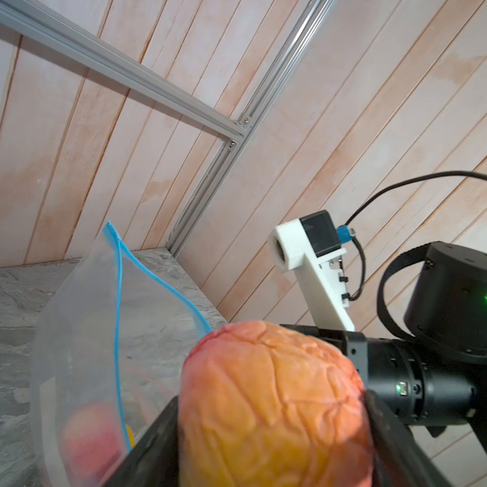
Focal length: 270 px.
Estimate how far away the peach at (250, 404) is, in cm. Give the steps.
Real size ≈ 4.9 cm
Endpoints: (179, 404), (363, 404)
Size in the image = 363 − 179 = 184 px
Distance from the camera = focal length × real size / size in the image = 270 × 4.9 / 184 = 7.2 cm
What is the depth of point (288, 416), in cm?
6.6
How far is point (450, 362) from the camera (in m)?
0.186
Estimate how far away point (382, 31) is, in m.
0.543
